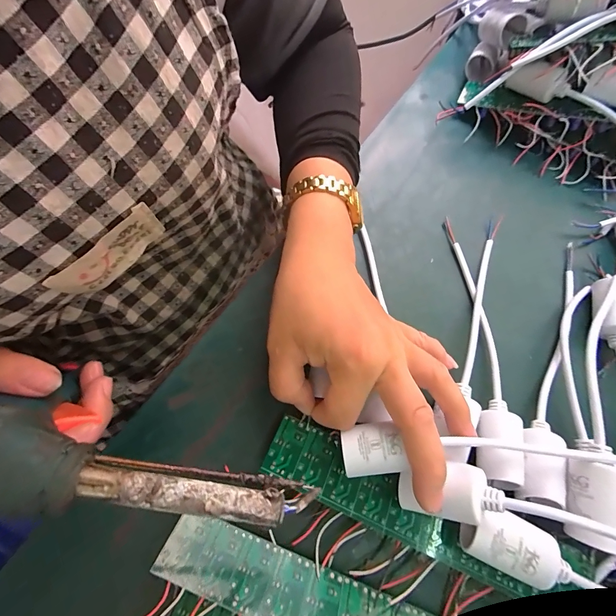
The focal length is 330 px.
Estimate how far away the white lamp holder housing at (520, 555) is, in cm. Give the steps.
Edge pixels: (462, 524), (562, 578)
Real size ≈ 6.3 cm
Size in the image = √((562 - 462)² + (578 - 524)²) = 114 px
Depth = focal length · real size / size in the image = 330 · 6.3 / 114 = 18.2 cm
